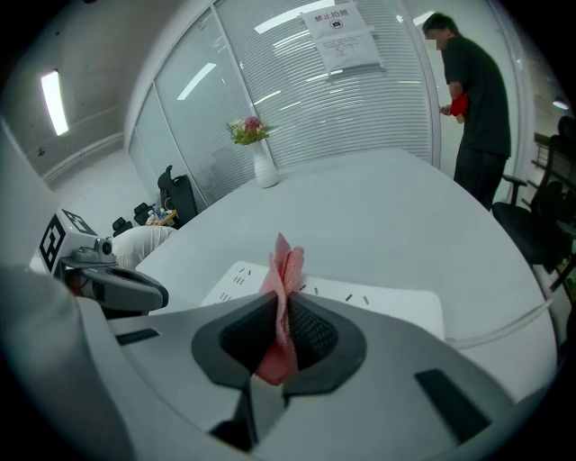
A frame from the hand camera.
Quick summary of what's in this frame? A wrist-camera view of a gripper with a pink cloth between its jaws, over a white table with a power strip and a vase of flowers, with a person standing by a glass partition.
How far into the scene is the spot at pixel (184, 179), counting from the camera? In cm, please. 106.9 cm
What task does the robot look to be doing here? Handling a pink cloth over a table
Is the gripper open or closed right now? It looks closed, pinching something between its jaws.
Camera distance of the power strip at (396, 305)? In cm, please. 7.9 cm
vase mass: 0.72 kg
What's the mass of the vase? The vase's mass is 0.72 kg.
